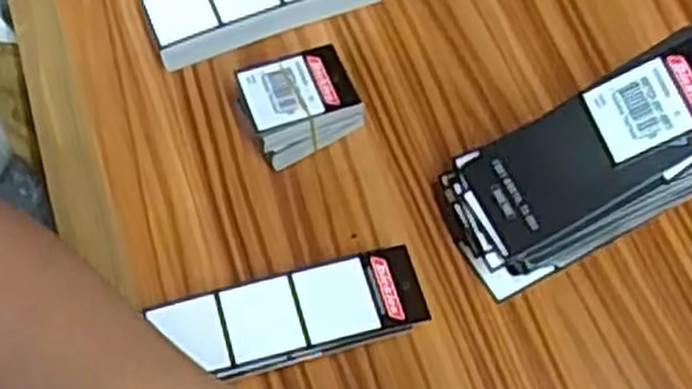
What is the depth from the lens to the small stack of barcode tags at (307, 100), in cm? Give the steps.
Edges: (247, 127), (349, 77)
Real size across the line of sight ≈ 5.5 cm
Apparent size = √((349 − 247)² + (127 − 77)²) = 114 px
Focal length ≈ 880 px
Distance from the camera = focal length × real size ÷ apparent size = 880 × 5.5 ÷ 114 = 42.5 cm
